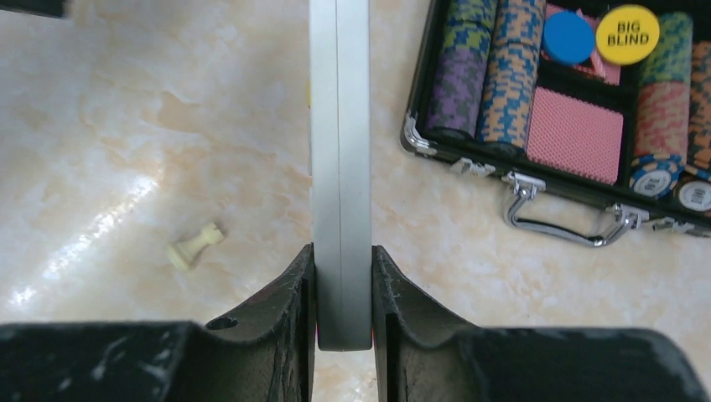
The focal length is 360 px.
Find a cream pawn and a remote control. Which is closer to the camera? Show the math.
Cream pawn: at (194, 246), depth ≈ 25.4 cm
Remote control: at (339, 125), depth ≈ 11.3 cm
Depths: 11.3 < 25.4
Closer to the camera: remote control
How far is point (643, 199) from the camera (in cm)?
28.9
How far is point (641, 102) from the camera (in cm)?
31.8
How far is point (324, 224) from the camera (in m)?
0.116
